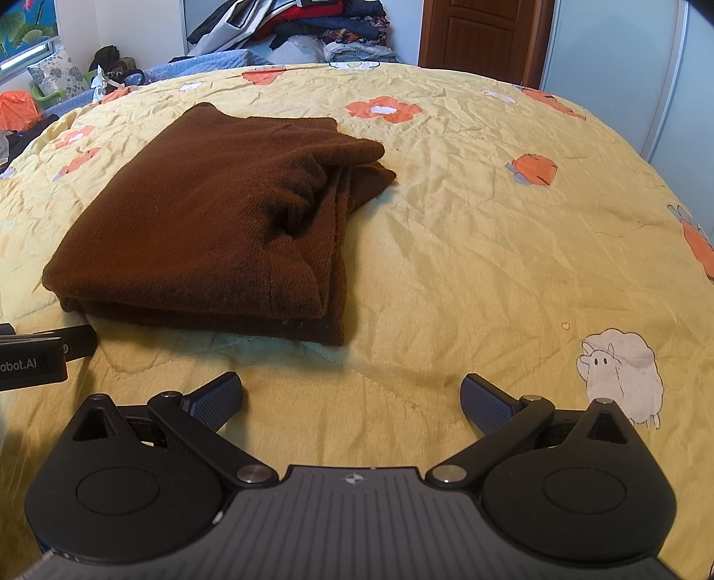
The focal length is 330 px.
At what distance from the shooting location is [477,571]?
3.3 centimetres

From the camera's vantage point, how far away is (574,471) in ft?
0.16

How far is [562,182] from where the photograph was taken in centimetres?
27.6

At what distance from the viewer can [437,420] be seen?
134 millimetres

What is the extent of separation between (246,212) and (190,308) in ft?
0.17

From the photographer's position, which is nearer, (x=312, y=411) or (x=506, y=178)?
(x=312, y=411)

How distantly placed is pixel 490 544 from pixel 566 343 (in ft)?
0.51

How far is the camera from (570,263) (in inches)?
7.85

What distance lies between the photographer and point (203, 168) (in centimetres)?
20.2

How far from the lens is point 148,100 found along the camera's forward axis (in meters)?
0.48

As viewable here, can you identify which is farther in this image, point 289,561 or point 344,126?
point 344,126

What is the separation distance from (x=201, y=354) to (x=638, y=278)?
309 millimetres

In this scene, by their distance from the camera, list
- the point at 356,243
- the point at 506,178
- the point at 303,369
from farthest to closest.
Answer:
the point at 506,178
the point at 356,243
the point at 303,369

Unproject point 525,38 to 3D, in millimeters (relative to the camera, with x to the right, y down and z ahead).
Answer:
(1288, -1965, 1657)

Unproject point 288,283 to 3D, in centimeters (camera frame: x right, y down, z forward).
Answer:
(-2.6, -0.6, 13.0)

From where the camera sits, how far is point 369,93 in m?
0.42

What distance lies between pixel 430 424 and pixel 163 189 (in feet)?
0.70

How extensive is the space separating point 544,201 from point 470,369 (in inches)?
7.50

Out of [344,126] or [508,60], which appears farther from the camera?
[508,60]

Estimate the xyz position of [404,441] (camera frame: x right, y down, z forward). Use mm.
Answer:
(21, 59, 128)

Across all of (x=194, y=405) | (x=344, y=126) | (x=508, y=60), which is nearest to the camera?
(x=194, y=405)

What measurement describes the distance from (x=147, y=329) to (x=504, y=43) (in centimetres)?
276.9

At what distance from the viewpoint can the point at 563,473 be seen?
0.05m
